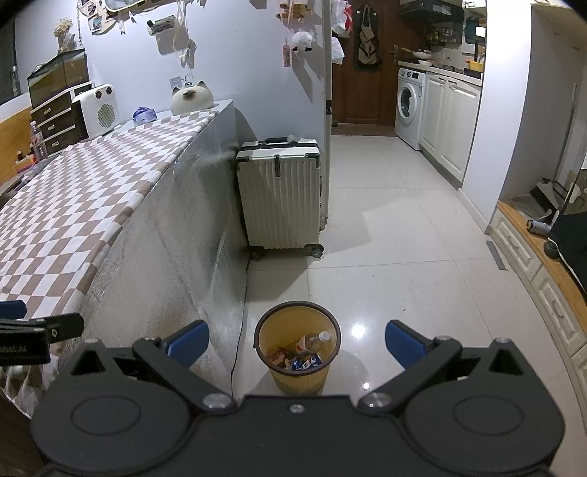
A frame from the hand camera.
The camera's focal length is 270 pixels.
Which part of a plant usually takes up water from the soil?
The roots
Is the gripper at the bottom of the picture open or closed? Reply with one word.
Open
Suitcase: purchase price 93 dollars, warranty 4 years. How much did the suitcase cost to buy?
The suitcase cost 93 dollars.
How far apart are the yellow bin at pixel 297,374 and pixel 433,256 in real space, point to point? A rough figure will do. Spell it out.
one thousand sixty-two millimetres
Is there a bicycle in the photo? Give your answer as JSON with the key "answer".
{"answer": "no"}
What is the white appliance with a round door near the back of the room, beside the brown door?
A washing machine
